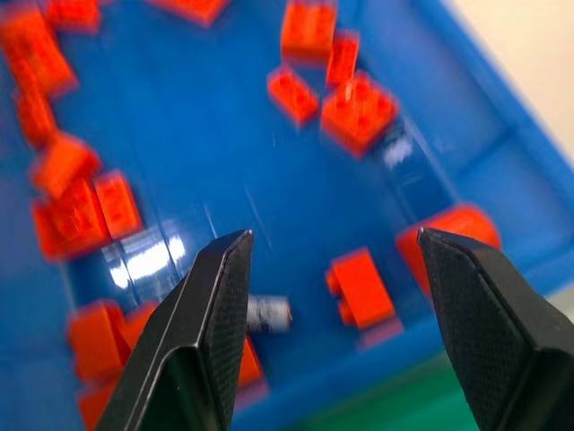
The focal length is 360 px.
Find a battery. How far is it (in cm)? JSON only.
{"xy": [267, 312], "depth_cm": 16.0}
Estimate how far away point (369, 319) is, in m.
0.150
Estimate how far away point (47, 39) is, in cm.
22.1
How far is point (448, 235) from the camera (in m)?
0.091
